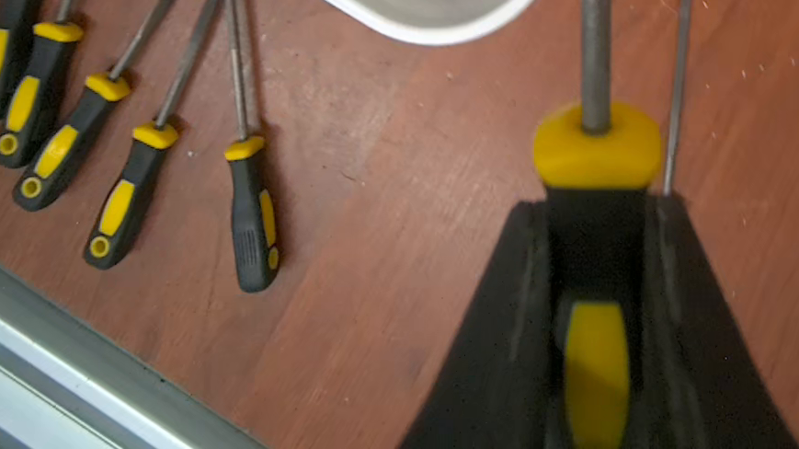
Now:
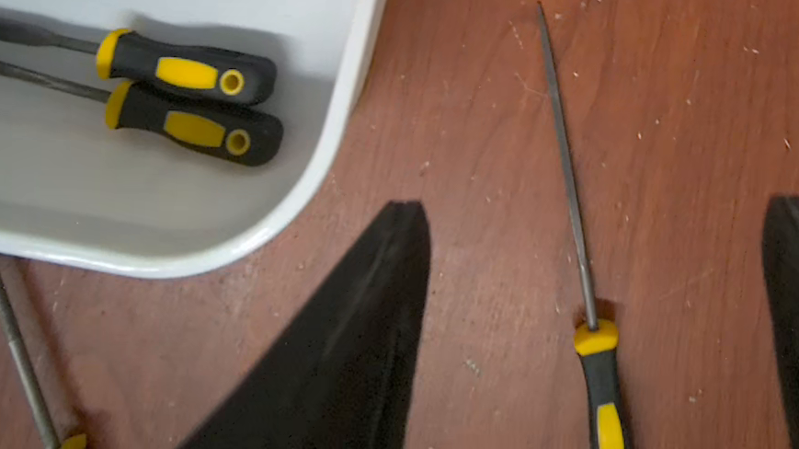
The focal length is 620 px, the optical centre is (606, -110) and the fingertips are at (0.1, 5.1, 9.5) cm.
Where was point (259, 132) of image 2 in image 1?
out of view
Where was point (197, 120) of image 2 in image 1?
out of view
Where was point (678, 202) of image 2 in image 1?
[759, 139]
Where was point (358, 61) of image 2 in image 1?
out of view
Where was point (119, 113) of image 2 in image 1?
out of view
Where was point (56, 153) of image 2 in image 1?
out of view
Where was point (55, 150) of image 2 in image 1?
out of view
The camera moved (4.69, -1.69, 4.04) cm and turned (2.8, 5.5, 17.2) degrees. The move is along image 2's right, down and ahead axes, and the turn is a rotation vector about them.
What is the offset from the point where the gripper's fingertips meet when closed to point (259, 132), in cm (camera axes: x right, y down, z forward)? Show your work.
In image 1: out of view, so can't triangulate
Depth by eye ~ 22.3 cm
Right of the camera ~ -12.5 cm
Down from the camera ~ 8.1 cm
From the fingertips = (right, down, depth) - fingertips = (-12.5, 8.1, 22.3) - (0.1, 5.1, 9.5) = (-12.6, 3.0, 12.8) cm
Between the fingers? no
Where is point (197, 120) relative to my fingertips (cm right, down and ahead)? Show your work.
In image 1: out of view, so can't triangulate
Depth by eye ~ 22.1 cm
Right of the camera ~ -14.6 cm
Down from the camera ~ 7.7 cm
From the fingertips = (right, down, depth) - fingertips = (-14.6, 7.7, 22.1) - (0.1, 5.1, 9.5) = (-14.7, 2.6, 12.6) cm
Between the fingers? no
